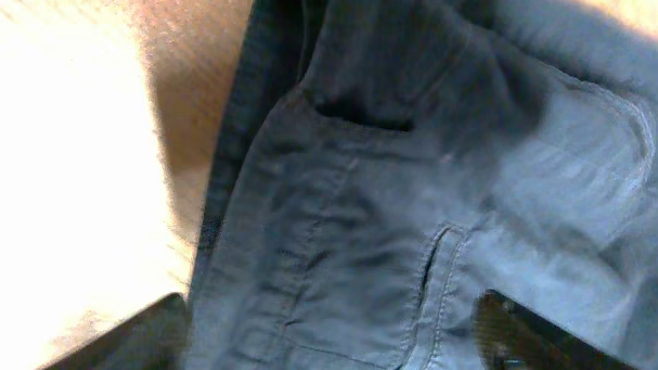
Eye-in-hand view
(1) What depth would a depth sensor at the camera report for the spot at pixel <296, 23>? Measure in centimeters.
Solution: Approximately 13.6cm
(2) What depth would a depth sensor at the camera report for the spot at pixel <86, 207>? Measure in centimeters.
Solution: Approximately 13.0cm
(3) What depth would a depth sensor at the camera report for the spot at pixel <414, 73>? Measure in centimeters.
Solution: Approximately 16.1cm
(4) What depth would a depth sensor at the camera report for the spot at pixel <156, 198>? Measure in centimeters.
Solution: Approximately 13.8cm
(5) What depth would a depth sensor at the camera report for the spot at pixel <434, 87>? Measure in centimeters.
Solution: Approximately 16.7cm
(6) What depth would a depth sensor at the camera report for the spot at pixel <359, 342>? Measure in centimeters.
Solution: Approximately 19.2cm
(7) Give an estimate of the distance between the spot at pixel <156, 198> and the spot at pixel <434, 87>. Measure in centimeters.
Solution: Approximately 13.1cm
